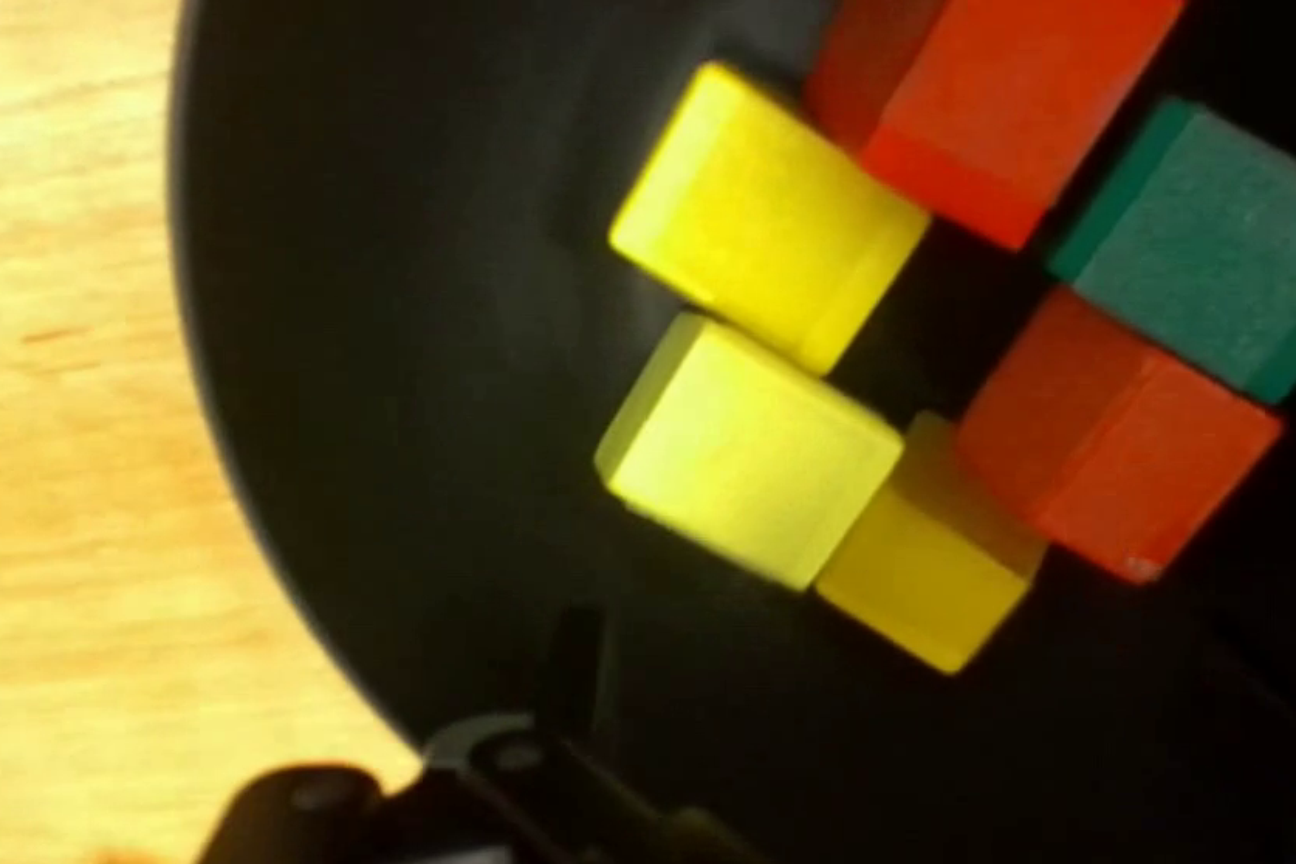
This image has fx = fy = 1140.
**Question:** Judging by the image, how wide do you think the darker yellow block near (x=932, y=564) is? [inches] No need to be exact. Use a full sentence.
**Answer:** The real width of the darker yellow block near (x=932, y=564) is roughly 1 inch.

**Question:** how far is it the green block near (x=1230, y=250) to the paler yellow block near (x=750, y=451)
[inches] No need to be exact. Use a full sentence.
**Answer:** The green block near (x=1230, y=250) and the paler yellow block near (x=750, y=451) are 3 inches apart.

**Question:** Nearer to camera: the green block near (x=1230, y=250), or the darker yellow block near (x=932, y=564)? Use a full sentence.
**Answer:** Comparing how far the green block near (x=1230, y=250) and the darker yellow block near (x=932, y=564) are from the camera, the nearer is the green block.

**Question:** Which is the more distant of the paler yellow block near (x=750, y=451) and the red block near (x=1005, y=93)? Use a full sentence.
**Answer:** Between the paler yellow block near (x=750, y=451) and the red block near (x=1005, y=93), the greater distance from the camera belongs to the paler yellow block.

